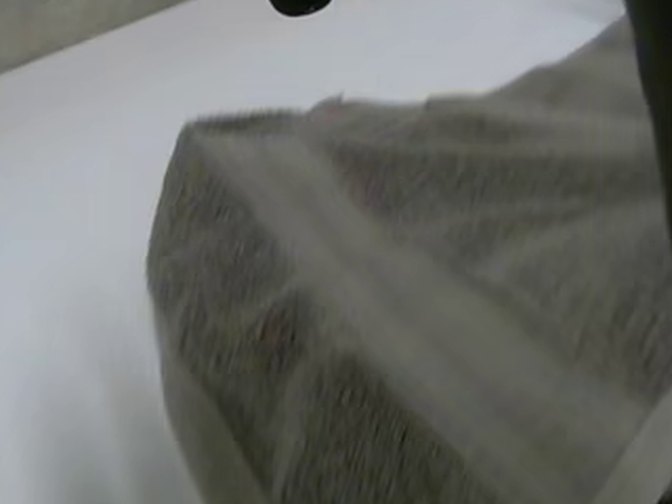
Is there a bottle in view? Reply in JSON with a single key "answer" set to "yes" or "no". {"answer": "no"}
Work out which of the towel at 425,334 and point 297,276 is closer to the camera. towel at 425,334
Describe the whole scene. A grayish-brown, fuzzy fabric with a smoother band across it lies on a plain white surface. Dark parts poke in at the top and right edges, and the picture is rather blurry.
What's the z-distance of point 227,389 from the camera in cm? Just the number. 26.2
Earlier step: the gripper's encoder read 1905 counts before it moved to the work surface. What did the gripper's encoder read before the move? 1905 counts
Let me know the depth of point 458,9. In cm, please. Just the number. 53.5
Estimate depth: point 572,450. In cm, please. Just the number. 17.8
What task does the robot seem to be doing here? Handling or folding a cloth
